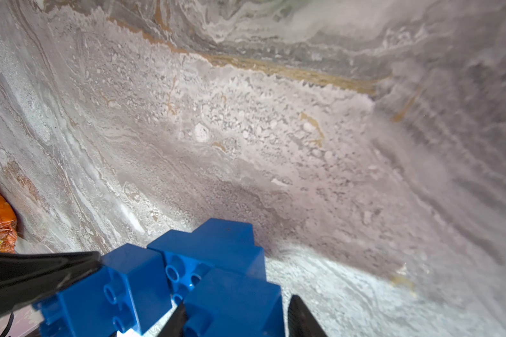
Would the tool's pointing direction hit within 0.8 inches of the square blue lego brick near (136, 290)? no
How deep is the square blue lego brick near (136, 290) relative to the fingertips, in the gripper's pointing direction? 5 millimetres
